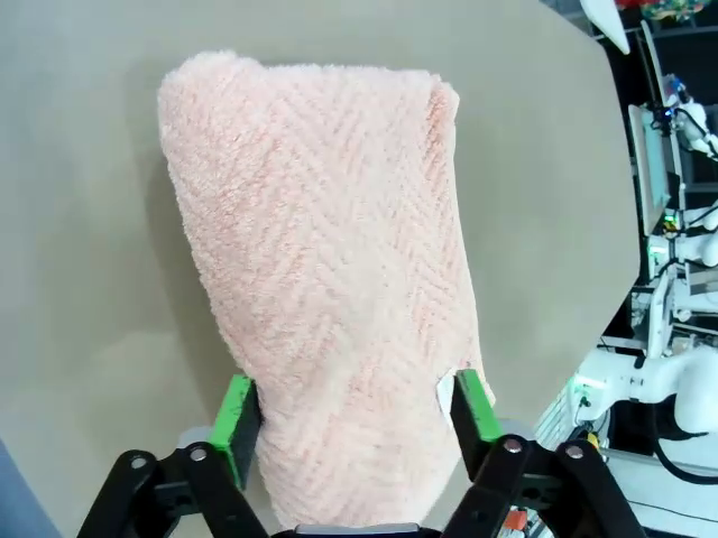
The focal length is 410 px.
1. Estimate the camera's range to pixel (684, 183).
roughly 316 centimetres
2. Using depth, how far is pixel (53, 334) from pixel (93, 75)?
roughly 13 centimetres
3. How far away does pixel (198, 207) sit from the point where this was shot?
roughly 16 centimetres
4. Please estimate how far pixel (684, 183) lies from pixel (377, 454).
roughly 461 centimetres
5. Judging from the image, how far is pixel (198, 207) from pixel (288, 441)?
roughly 10 centimetres
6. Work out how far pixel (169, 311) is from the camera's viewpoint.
roughly 20 centimetres
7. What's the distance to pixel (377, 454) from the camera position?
roughly 18 centimetres
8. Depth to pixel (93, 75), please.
roughly 16 centimetres
